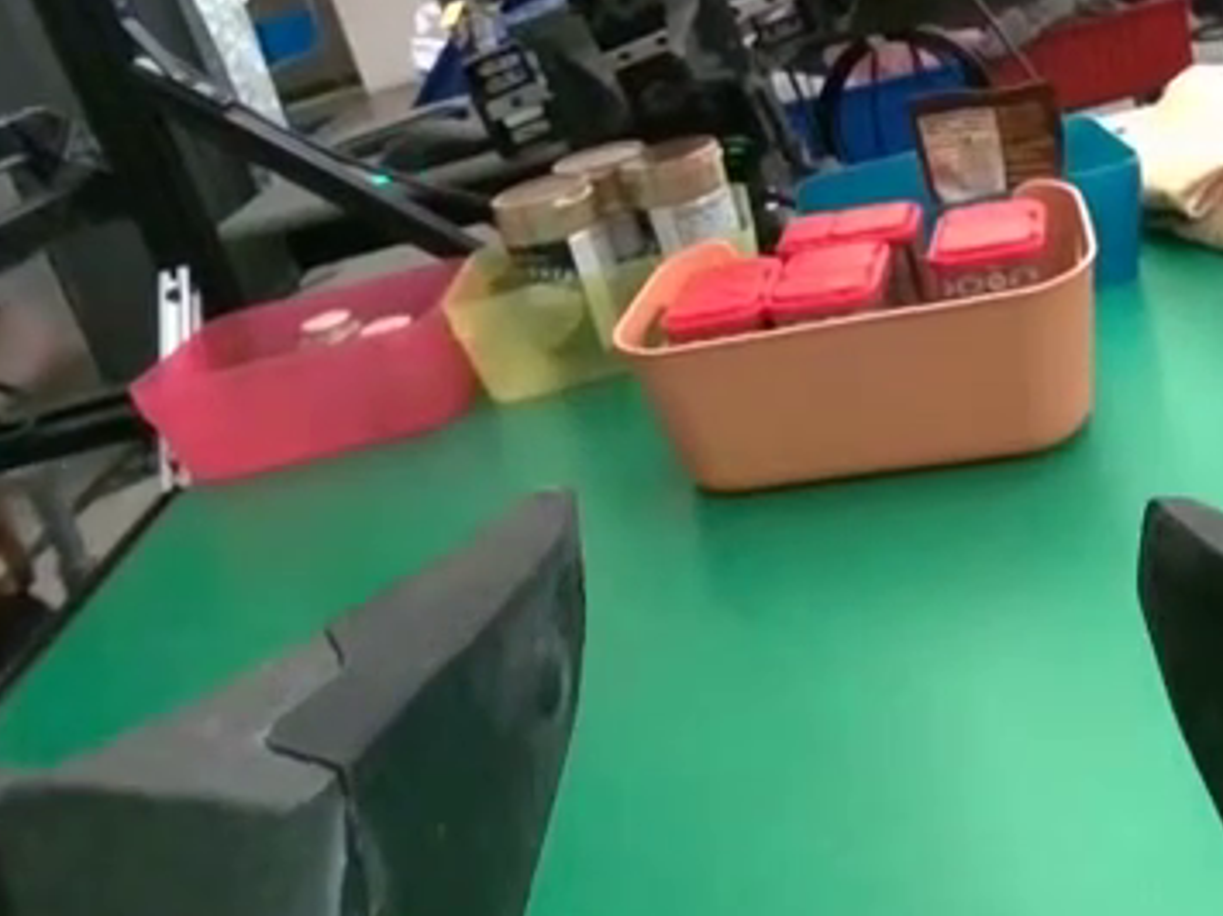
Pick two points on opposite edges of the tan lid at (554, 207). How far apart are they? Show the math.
Actual size ≈ 5.5 cm
Edge pixels: (496, 222), (589, 199)
Size in the image = √((589 − 496)² + (222 − 199)²) = 96 px
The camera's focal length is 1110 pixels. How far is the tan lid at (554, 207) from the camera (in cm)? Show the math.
Depth = focal length × actual size ÷ size in the image = 1110 × 5.5 ÷ 96 = 63.6 cm
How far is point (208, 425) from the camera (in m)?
0.638
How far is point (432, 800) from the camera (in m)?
0.069
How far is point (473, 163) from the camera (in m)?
1.087
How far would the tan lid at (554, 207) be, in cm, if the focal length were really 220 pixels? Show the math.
Depth = focal length × actual size ÷ size in the image = 220 × 5.5 ÷ 96 = 12.6 cm
